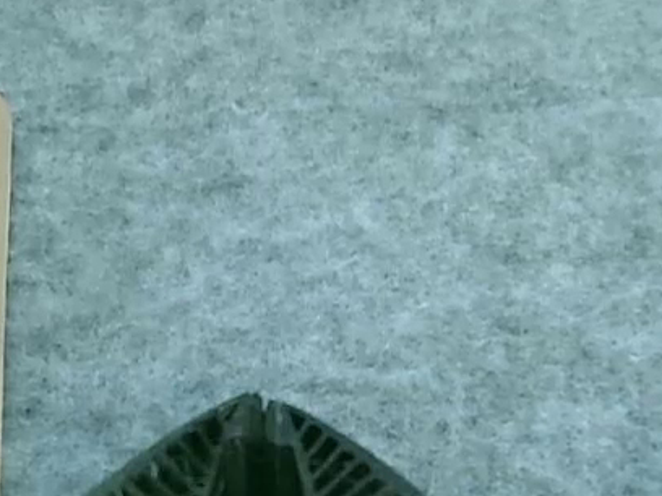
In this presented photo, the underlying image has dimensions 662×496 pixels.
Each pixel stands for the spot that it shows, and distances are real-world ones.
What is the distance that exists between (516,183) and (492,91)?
0.086ft

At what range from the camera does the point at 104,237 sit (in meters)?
0.172

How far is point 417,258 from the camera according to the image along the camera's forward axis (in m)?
0.167

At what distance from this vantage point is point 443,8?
19.5 cm

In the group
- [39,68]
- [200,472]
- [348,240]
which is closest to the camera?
[200,472]

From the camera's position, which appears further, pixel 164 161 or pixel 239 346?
pixel 164 161

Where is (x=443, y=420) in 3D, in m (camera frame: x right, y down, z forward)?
(0.024, 0.036, 0.152)

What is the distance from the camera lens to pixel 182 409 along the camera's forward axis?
6.04 inches

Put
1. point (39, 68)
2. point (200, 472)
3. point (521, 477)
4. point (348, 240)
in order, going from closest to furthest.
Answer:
point (200, 472), point (521, 477), point (348, 240), point (39, 68)

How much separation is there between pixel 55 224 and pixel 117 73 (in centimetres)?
4.4

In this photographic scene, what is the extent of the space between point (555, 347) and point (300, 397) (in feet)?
0.183

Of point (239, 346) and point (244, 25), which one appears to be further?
point (244, 25)

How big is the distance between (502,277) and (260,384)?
59mm

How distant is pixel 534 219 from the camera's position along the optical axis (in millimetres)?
170

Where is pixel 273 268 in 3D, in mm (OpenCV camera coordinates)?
(-13, 5, 166)

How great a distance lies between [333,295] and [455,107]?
0.058 m

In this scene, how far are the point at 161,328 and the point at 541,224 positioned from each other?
89mm

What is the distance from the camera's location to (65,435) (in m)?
0.153

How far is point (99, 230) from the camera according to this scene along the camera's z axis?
0.172 meters

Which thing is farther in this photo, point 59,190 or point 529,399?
point 59,190

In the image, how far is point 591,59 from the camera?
188 mm

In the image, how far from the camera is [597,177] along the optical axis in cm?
17.4

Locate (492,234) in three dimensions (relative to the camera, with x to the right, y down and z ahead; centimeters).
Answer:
(3.7, -0.3, 16.9)
